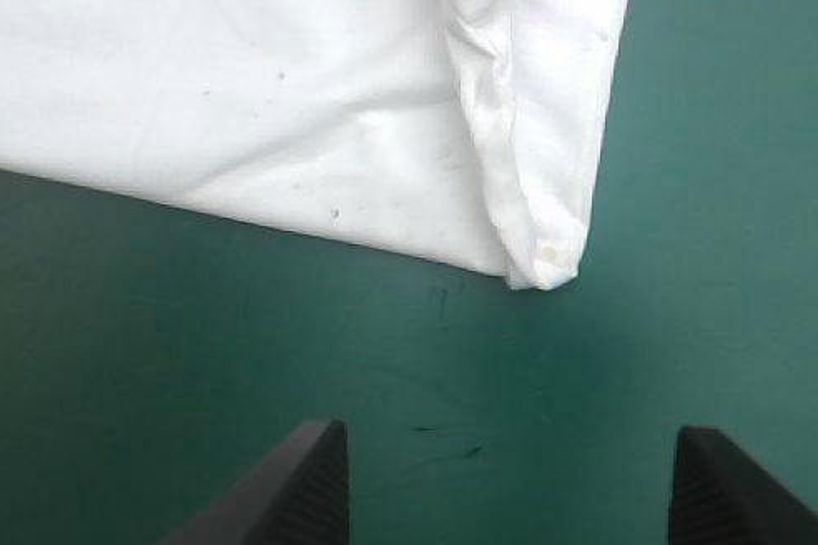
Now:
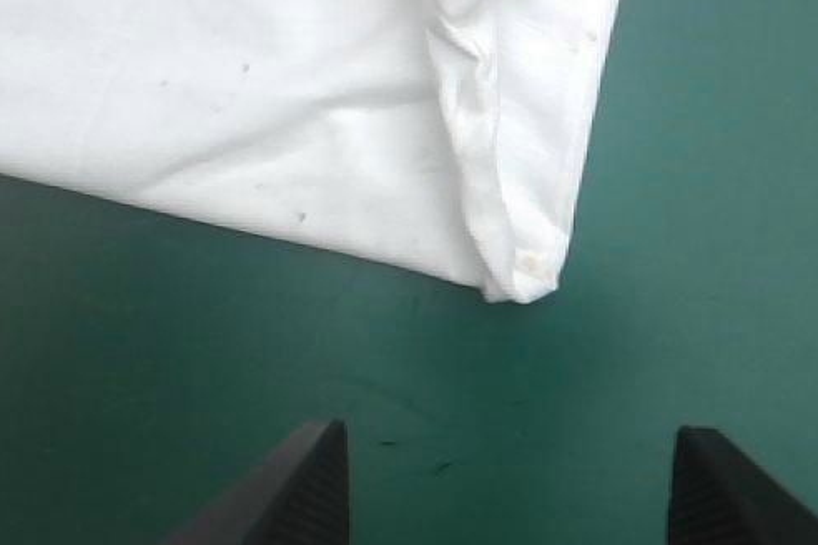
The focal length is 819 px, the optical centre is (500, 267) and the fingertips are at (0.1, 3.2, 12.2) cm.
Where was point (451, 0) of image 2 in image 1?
[467, 3]
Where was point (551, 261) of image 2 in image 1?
[570, 250]
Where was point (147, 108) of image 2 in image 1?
[191, 117]
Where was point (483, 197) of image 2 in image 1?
[503, 188]
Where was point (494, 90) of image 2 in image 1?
[510, 87]
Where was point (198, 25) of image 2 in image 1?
[237, 39]
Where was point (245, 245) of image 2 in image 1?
[284, 242]
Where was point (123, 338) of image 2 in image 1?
[172, 333]
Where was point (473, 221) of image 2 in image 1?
[494, 211]
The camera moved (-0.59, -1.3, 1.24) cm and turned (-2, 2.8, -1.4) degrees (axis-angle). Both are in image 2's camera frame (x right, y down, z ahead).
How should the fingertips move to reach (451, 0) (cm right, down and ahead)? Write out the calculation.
In image 1: (467, 3)
Lens distortion: small
Without the rotation = (467, 3) rotated by (2, -2.8, 1.4) degrees = (433, -31)
Parallax in y = -31 − 0 = -31 px
Pixels from centre = -31 − 267 = -298 px
Depth = (focal length × move down − pixels from centre × move ahead) ÷ parallax = (819 × (-1.3) − (-298) × 1.24) ÷ (-31) = (-1064.7 − (-369.52)) ÷ (-31) = -695.18 ÷ (-31) = 22.4 cm
Right of the camera = (x − centre x) × depth ÷ focal length = (451 − 500) × 22.4 ÷ 819 = -1.3 cm
Down from the camera = (y − centre y) × depth ÷ focal length = (0 − 267) × 22.4 ÷ 819 = -7.3 cm
From the fingertips = (right, down, depth) − fingertips = (-1.3, -7.3, 22.4) − (0.1, 3.2, 12.2) = (-1.4, -10.5, 10.2) cm
Between the fingers? no
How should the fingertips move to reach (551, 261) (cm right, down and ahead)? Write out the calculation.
In image 1: (570, 250)
Lens distortion: small
Without the rotation = (570, 250) rotated by (2, -2.8, 1.4) degrees = (531, 223)
Parallax in y = 223 − 261 = -38 px
Pixels from centre = 223 − 267 = -44 px
Depth = (focal length × move down − pixels from centre × move ahead) ÷ parallax = (819 × (-1.3) − (-44) × 1.24) ÷ (-38) = (-1064.7 − (-54.56)) ÷ (-38) = -1010.14 ÷ (-38) = 26.6 cm
Right of the camera = (x − centre x) × depth ÷ focal length = (551 − 500) × 26.6 ÷ 819 = 1.7 cm
Down from the camera = (y − centre y) × depth ÷ focal length = (261 − 267) × 26.6 ÷ 819 = -0.2 cm
From the fingertips = (right, down, depth) − fingertips = (1.7, -0.2, 26.6) − (0.1, 3.2, 12.2) = (1.6, -3.4, 14.4) cm
Between the fingers? no
